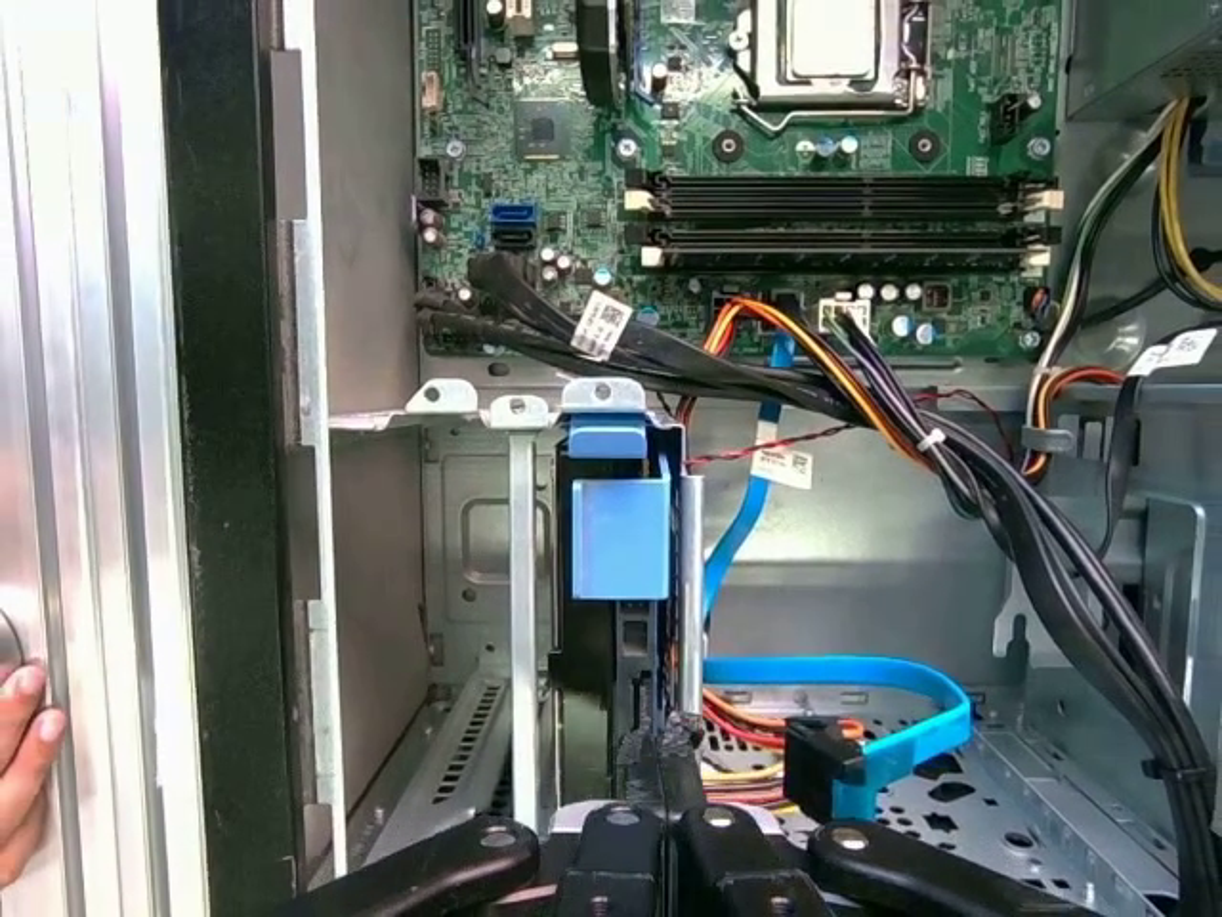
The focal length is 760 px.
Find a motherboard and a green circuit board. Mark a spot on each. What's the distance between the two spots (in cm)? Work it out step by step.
Motherboard: at (816, 157), depth ≈ 28.6 cm
Green circuit board: at (990, 46), depth ≈ 28.2 cm
Gap across the image ≈ 7.7 cm
Depth gap = 28.6 - 28.2 = 0.4 cm
Distance = √(gap across the image² + depth gap²) = √(7.7² + 0.4²) = 7.7 cm
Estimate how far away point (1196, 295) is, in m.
0.260
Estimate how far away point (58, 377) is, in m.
0.323
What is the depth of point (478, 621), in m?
0.323
